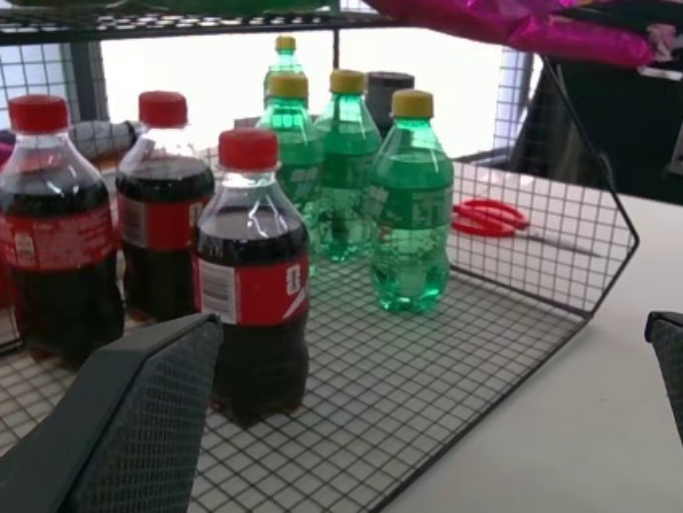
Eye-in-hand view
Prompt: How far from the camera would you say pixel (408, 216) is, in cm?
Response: 43 centimeters

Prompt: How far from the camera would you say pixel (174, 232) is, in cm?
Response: 39 centimeters

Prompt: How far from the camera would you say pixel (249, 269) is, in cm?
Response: 31 centimeters

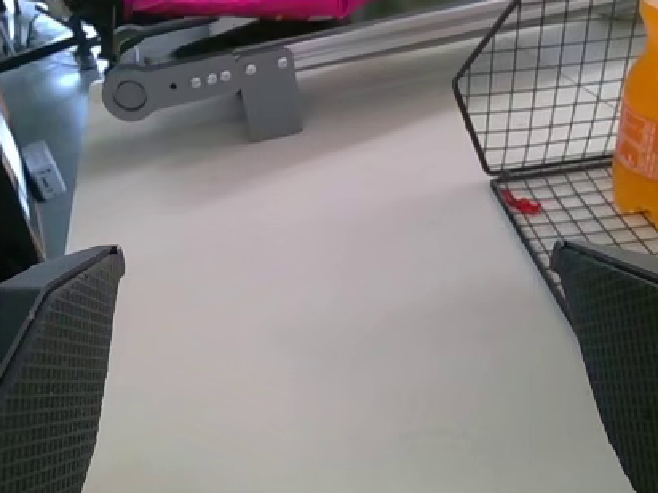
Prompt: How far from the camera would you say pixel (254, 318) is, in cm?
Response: 33 centimeters

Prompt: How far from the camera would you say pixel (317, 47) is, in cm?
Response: 46 centimeters

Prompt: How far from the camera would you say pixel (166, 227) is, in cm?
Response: 41 centimeters

